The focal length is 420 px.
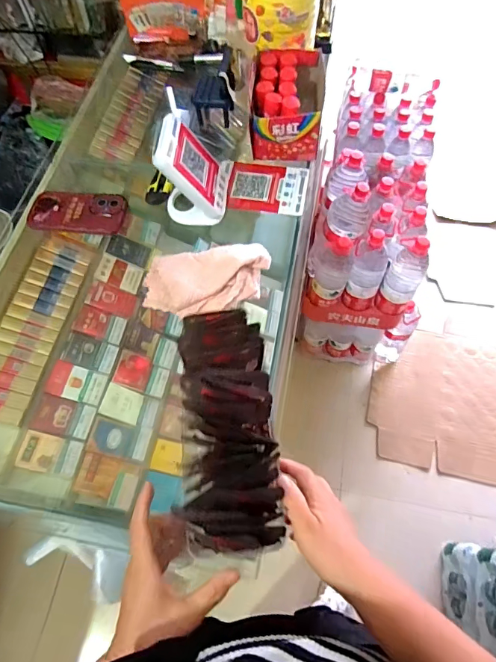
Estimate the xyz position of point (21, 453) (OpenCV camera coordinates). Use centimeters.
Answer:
(-36.1, 19.6, 67.3)

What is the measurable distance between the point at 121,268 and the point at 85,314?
0.401ft

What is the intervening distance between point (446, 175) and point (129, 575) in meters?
2.540

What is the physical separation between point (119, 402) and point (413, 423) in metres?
1.119

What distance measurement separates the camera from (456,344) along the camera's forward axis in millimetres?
1662

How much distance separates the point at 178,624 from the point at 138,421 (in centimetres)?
42.0

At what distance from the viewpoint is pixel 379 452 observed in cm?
145.9

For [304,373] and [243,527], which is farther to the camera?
[304,373]

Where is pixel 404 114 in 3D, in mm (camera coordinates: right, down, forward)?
(433, -598, 1168)

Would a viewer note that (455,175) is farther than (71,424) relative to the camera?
Yes

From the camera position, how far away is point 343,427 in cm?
151.0

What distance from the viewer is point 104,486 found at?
712 mm

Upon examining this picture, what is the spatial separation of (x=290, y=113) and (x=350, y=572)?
66.4 centimetres

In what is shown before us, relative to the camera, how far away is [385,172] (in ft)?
3.732

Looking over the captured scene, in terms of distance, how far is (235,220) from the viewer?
3.311 feet

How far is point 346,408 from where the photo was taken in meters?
1.541

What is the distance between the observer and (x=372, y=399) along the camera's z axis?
154.7 cm

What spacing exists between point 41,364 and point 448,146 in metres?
2.589

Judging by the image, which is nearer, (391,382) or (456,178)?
(391,382)

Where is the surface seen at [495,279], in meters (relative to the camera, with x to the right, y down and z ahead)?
(1.055, -0.218, 1.799)

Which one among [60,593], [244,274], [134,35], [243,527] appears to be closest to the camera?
[243,527]

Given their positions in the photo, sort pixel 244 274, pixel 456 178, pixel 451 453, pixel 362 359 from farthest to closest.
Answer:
pixel 456 178 > pixel 362 359 > pixel 451 453 > pixel 244 274

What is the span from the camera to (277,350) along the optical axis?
1.008 meters
